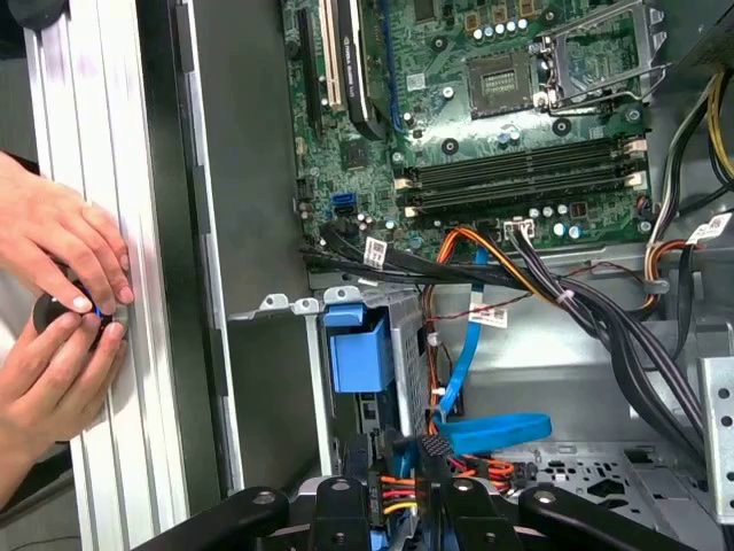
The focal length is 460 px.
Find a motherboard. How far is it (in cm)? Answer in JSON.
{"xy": [485, 115], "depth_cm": 31.6}
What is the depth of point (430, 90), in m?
0.329
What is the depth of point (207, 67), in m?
0.222
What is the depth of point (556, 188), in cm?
29.2
